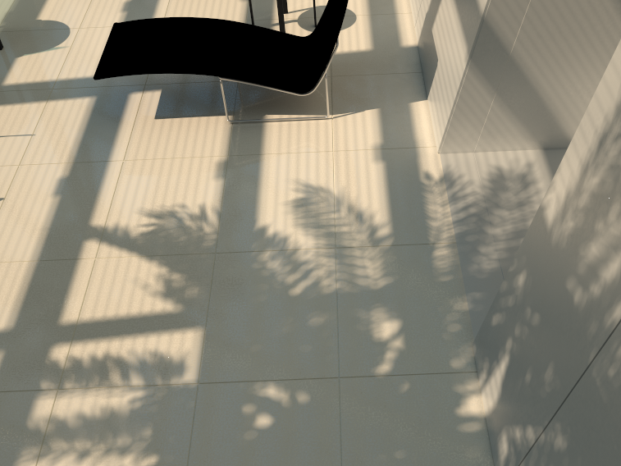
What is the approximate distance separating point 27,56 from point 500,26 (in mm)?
4514

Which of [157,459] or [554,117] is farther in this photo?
[554,117]

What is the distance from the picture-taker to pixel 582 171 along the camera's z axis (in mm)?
3133

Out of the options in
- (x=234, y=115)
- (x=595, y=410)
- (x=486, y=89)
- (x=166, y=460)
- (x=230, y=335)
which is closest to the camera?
(x=595, y=410)

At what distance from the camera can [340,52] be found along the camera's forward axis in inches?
276

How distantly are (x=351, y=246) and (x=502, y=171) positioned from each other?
1.38 meters

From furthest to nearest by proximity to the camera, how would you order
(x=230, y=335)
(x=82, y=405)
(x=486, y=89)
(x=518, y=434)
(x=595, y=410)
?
1. (x=486, y=89)
2. (x=230, y=335)
3. (x=82, y=405)
4. (x=518, y=434)
5. (x=595, y=410)

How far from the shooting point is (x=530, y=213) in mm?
5084

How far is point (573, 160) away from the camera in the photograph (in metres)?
3.24

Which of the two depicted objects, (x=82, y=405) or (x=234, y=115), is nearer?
(x=82, y=405)

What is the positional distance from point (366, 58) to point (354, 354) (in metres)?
3.52

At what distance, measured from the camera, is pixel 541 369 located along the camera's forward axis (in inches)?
125

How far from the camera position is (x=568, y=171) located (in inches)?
129

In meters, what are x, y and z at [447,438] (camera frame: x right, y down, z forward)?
(0.74, 1.09, 3.70)

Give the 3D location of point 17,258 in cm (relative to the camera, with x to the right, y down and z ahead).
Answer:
(-201, 18, 509)

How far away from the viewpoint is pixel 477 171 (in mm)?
5498

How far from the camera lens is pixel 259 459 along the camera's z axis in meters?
3.68

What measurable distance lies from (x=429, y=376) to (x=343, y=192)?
182 cm

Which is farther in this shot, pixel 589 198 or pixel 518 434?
pixel 518 434

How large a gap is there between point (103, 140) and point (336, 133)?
6.18 feet

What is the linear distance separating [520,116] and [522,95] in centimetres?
16

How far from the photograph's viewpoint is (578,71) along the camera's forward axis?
5.26 meters

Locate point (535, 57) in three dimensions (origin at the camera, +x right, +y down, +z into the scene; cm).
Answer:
(156, -119, 520)
